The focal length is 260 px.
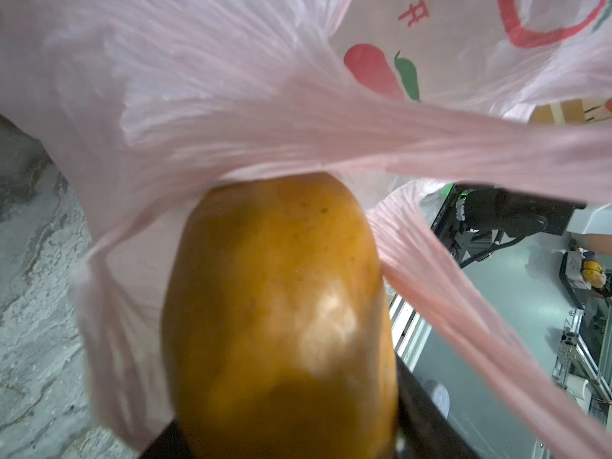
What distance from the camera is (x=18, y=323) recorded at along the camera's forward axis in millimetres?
200

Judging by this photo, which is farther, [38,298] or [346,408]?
[38,298]

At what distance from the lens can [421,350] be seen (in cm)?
39.8

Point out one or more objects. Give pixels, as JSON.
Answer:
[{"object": "smooth yellow-brown vegetable", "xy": [275, 298]}]

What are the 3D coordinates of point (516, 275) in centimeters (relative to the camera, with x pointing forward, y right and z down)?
(52.8, 43.6, 8.9)

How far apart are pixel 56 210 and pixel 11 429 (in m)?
0.152

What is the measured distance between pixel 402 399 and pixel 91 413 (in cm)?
27.1

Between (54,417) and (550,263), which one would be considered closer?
(54,417)

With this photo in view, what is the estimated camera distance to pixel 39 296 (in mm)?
205

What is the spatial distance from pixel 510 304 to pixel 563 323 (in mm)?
262

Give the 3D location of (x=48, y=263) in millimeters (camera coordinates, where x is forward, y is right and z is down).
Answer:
(206, -202, 25)

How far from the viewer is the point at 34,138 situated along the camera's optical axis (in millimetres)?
201

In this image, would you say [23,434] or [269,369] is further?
[23,434]

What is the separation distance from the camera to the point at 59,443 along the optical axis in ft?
0.697

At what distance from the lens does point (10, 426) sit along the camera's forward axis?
7.87 inches

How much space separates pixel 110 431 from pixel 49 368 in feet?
0.227

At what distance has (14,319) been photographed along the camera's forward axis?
0.199 meters

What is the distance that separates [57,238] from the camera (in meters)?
0.209
